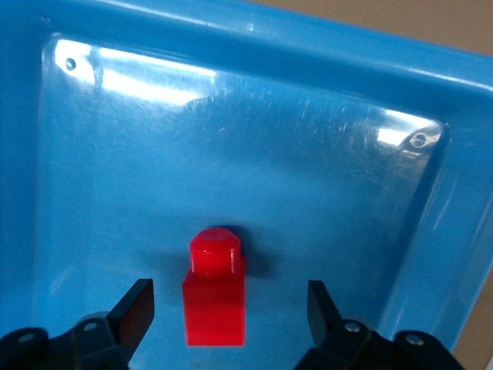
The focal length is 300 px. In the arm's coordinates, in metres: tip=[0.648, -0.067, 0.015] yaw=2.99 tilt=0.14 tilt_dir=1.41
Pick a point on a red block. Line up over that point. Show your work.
Red block: pixel (213, 309)
Spot straight below the gripper: (230, 301)
Error right in the picture ≈ -0.006 m
Error up in the picture ≈ 0.007 m (measured parallel to the ground, though from here the point appears below the landing spot)
Picture right, in the arm's axes = (cos(yaw), sin(yaw)) = (cos(2.99), sin(2.99)) = (-0.989, 0.151)
Picture up, in the arm's axes = (-sin(yaw), cos(yaw)) = (-0.151, -0.989)
Move = error right × picture right + error up × picture up = -0.006 × (-0.989, 0.151) + 0.007 × (-0.151, -0.989) = (0.005, -0.008) m
New position = tip + move = (0.648, -0.067) + (0.005, -0.008) = (0.653, -0.075) m
Length of the move = √(0.005² + (-0.008)²) = 0.009 m
Lined up to begin with (within 0.02 m)? 0.009 < 0.02, so yes
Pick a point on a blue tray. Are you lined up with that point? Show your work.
Blue tray: pixel (232, 155)
Spot straight below the gripper: (230, 301)
Error right in the picture ≈ 0.003 m
Error up in the picture ≈ 0.079 m
Picture right, in the arm's axes = (cos(yaw), sin(yaw)) = (cos(2.99), sin(2.99)) = (-0.989, 0.151)
Picture up, in the arm's axes = (-sin(yaw), cos(yaw)) = (-0.151, -0.989)
Move = error right × picture right + error up × picture up = 0.003 × (-0.989, 0.151) + 0.079 × (-0.151, -0.989) = (-0.015, -0.078) m
New position = tip + move = (0.648, -0.067) + (-0.015, -0.078) = (0.633, -0.145) m
Length of the move = √((-0.015)² + (-0.078)²) = 0.079 m
Lined up (within 0.02 m)? 0.079 ≥ 0.02, so no
